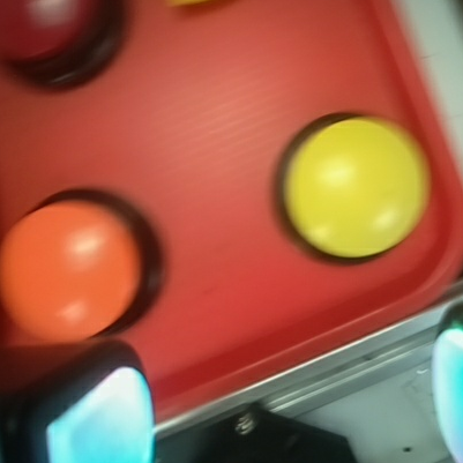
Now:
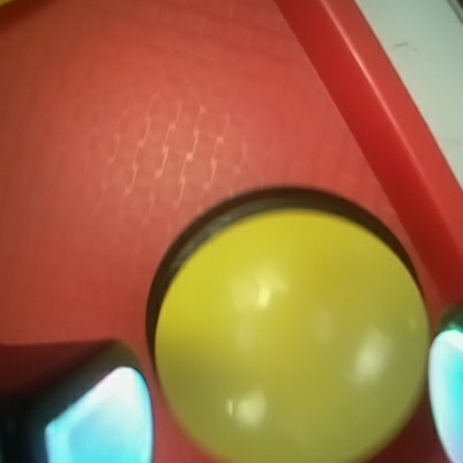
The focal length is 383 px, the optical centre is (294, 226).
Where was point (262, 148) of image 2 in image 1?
[347, 104]
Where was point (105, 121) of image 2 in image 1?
[264, 77]
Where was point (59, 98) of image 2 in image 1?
[240, 59]
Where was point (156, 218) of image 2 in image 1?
[285, 134]
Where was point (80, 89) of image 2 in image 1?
[252, 56]
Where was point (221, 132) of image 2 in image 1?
[326, 92]
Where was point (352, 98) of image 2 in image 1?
[400, 84]
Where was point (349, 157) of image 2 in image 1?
[393, 117]
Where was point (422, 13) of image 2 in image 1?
[446, 40]
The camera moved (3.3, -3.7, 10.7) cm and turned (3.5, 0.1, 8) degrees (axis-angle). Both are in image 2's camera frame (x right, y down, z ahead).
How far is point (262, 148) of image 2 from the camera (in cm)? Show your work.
Match in image 1: (347, 104)
Lens distortion: small
With the camera's turn undone = (347, 104) rotated by (-3.5, -0.1, -8) degrees = (330, 123)
Parallax in x = 330 - 262 = 68 px
Pixels from centre = 330 - 294 = 36 px
Depth = (focal length × move right - pixels from centre × move ahead) / parallax = (383 × 3.3 - 36 × 10.7) / 68 = (1263.9 - 385.2) / 68 = 878.7 / 68 = 12.9 cm
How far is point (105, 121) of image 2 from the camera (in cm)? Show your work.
Match in image 1: (264, 77)
Lens distortion: small
With the camera's turn undone = (264, 77) rotated by (-3.5, -0.1, -8) degrees = (246, 109)
Parallax in x = 246 - 105 = 141 px
Pixels from centre = 246 - 294 = -48 px
Depth = (focal length × move right - pixels from centre × move ahead) / parallax = (383 × 3.3 - (-48) × 10.7) / 141 = (1263.9 - (-513.6)) / 141 = 1777.5 / 141 = 12.6 cm
